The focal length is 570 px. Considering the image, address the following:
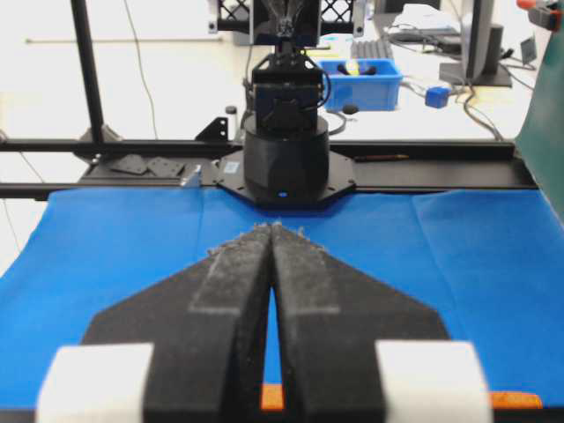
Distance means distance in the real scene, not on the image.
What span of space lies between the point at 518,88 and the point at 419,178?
1.210 m

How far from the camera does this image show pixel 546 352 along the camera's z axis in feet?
1.769

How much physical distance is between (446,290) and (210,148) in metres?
0.427

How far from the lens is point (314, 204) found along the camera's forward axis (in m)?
0.733

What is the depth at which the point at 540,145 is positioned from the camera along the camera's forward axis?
0.784m

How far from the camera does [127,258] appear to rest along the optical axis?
0.655 meters

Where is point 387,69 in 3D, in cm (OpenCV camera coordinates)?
(33.9, -46.9, 178.3)

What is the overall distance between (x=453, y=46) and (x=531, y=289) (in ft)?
5.952

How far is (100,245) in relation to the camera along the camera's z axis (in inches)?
26.62

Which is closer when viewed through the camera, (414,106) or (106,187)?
(106,187)

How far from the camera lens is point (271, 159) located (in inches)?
28.66

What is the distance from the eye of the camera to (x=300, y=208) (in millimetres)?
737

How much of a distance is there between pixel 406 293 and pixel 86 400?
0.560 m

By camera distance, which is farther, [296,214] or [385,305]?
[296,214]

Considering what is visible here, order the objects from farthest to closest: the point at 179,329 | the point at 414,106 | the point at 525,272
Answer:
the point at 414,106 > the point at 525,272 > the point at 179,329

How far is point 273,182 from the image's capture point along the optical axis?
2.438ft

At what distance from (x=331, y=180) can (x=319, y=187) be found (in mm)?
28

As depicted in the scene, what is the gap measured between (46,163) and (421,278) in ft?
1.908

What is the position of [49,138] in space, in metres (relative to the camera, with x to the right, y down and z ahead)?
(-0.365, -0.129, 0.913)

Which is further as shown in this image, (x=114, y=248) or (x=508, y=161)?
(x=508, y=161)

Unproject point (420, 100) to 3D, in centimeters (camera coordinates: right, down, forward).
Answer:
(42.4, -35.4, 170.6)

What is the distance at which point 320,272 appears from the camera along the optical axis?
11.1 centimetres

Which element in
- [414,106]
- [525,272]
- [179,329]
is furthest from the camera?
[414,106]
